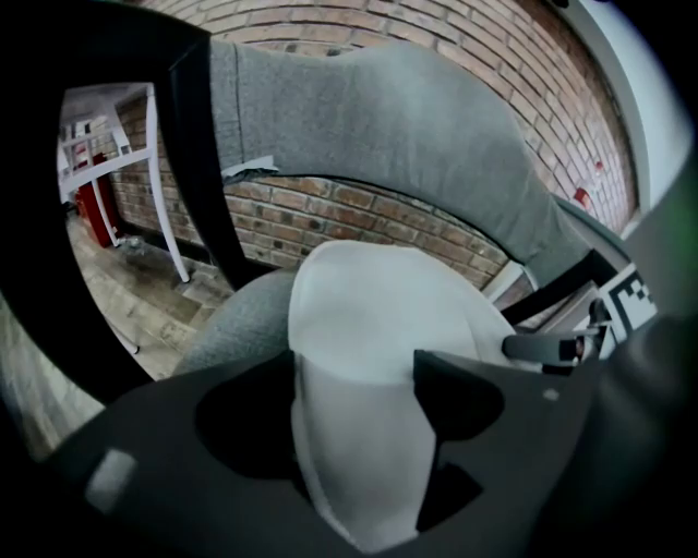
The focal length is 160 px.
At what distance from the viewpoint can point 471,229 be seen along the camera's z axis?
0.465 metres

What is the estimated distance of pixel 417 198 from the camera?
10.12 inches

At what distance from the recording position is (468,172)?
0.206 metres

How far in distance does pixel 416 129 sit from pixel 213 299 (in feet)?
2.769

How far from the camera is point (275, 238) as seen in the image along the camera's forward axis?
54.8 cm

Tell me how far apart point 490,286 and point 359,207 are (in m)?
0.664

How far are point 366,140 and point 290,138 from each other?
0.102m

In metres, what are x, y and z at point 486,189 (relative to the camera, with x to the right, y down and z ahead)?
(0.229, -0.144, 0.210)

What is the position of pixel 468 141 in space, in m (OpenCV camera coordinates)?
(0.185, -0.209, 0.180)

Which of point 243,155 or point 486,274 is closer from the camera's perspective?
point 243,155

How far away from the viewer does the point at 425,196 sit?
24.7cm

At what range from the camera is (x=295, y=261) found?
611 mm

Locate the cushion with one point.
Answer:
(383, 315)

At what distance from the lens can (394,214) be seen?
1.518 ft

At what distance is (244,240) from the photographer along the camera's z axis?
1.838ft

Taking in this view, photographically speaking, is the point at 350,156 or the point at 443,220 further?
the point at 443,220

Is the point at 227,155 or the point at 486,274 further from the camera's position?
the point at 486,274

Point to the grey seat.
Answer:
(236,322)

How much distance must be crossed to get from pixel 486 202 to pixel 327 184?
1.237ft
